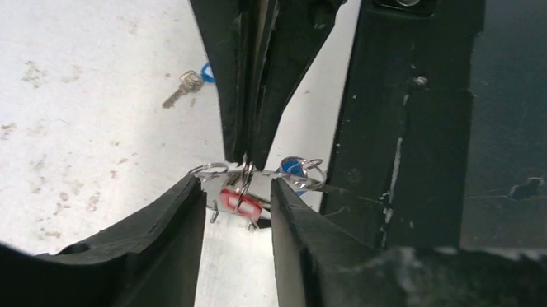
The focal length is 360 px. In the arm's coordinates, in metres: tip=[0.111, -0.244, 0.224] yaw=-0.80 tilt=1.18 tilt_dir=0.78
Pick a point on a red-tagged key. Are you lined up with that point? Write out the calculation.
Red-tagged key: at (240, 201)
Where the gripper would land if lowered straight down: (237, 189)
Error right in the image ≈ 0.001 m
Error up in the image ≈ -0.005 m
Image right, in the arm's axes = (cos(yaw), sin(yaw)) = (cos(-0.80), sin(-0.80)) = (0.697, -0.717)
Image up, in the arm's axes = (-sin(yaw), cos(yaw)) = (0.717, 0.697)
Move = error right · image right + error up · image up = 0.001 · (0.697, -0.717) + (-0.005) · (0.717, 0.697) = (-0.003, -0.004) m
Goal = tip + move = (0.111, -0.244) + (-0.003, -0.004) = (0.108, -0.248) m
Distance to move = √((-0.003)² + (-0.004)²) = 0.005 m
Lined up (within 0.02 m)? 0.005 < 0.02, so yes
